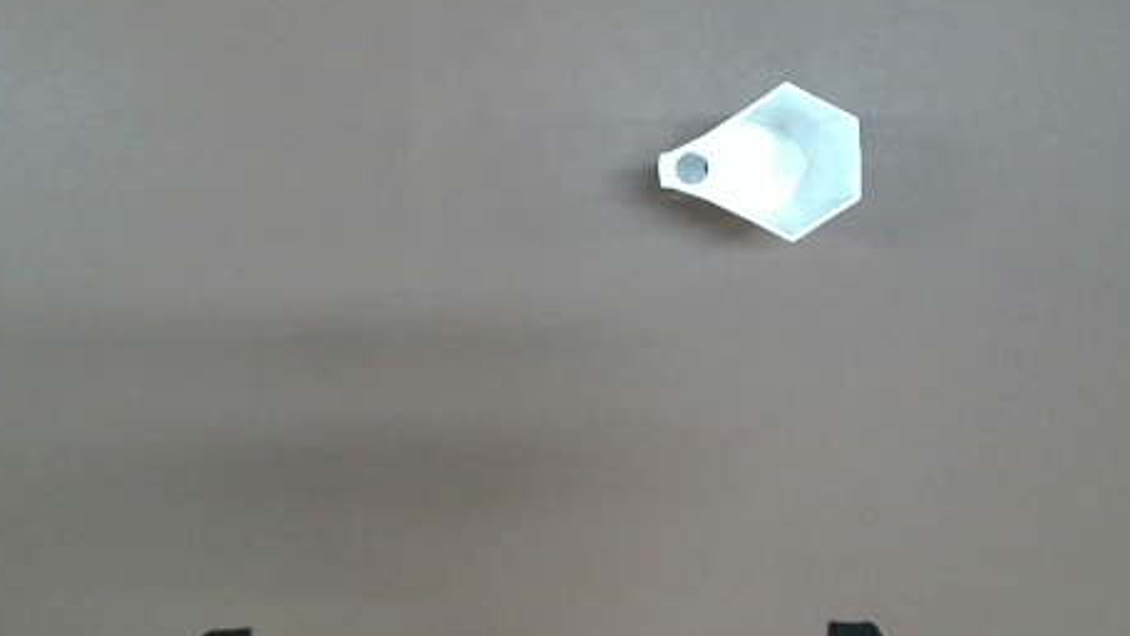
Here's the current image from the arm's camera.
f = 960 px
Input: How far is the white faceted cup near (783, 162) from where the picture was taken, in mm? Return JSON.
Output: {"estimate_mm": 591}
Input: How wide is the white faceted cup near (783, 162), so I know how far to open the claw, in mm? Return JSON.
Output: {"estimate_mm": 98}
